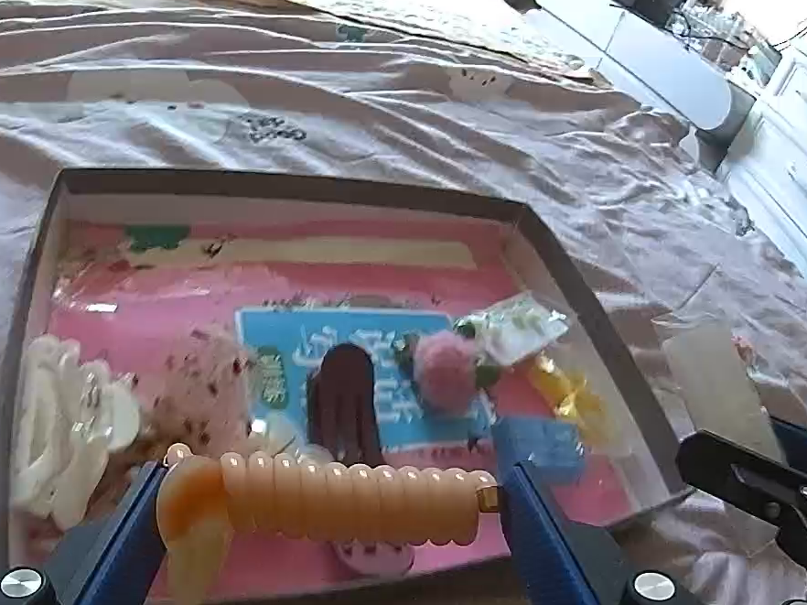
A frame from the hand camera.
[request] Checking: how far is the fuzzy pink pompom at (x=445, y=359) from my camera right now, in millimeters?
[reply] Seen from the camera, the fuzzy pink pompom at (x=445, y=359) lies at a depth of 254 millimeters.
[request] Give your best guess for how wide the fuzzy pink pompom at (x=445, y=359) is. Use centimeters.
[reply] The estimated width of the fuzzy pink pompom at (x=445, y=359) is 2.9 centimeters.
